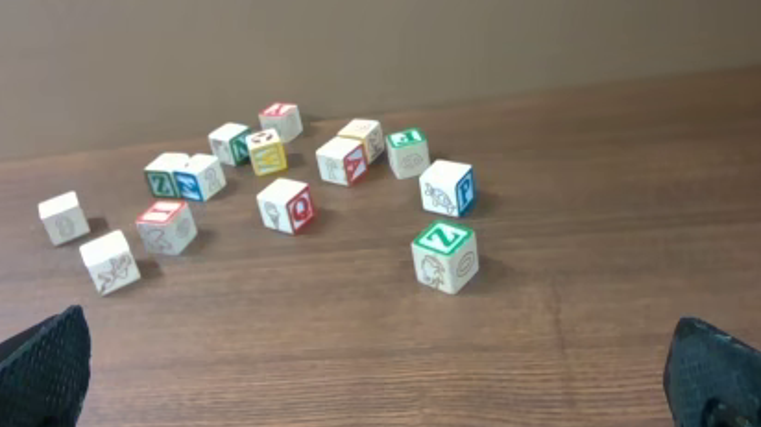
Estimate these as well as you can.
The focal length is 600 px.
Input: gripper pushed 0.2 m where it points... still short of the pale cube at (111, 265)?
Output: Yes.
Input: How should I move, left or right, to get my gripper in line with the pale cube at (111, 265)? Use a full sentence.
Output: Measured against the claw, the pale cube at (111, 265) lies left.
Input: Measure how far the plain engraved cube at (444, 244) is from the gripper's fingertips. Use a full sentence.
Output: Measured from the fingertips, the plain engraved cube at (444, 244) is 0.283 m away.
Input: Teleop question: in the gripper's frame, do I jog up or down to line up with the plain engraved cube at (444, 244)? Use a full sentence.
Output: For pointing at the plain engraved cube at (444, 244), the required vertical shift in the gripper frame is down.
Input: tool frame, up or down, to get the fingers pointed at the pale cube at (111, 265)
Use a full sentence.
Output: In the gripper frame, pointing straight at the pale cube at (111, 265) requires the gripper to move down.
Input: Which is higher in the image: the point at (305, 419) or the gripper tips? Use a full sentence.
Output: The gripper tips are higher in the image.
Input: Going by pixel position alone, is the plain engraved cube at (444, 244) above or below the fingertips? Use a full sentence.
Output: The plain engraved cube at (444, 244) appears above the fingertips in the picture.
